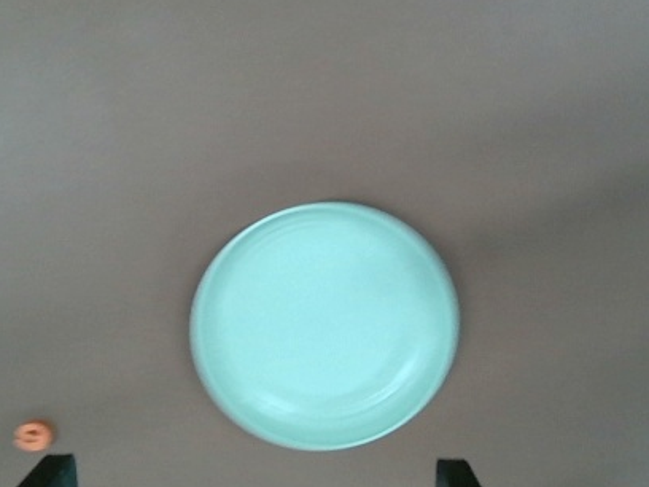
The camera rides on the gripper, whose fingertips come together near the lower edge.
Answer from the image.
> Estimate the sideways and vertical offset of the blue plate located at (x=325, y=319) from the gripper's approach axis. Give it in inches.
1.2 inches to the right / 1.3 inches down
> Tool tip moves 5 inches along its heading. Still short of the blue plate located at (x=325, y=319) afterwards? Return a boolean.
true
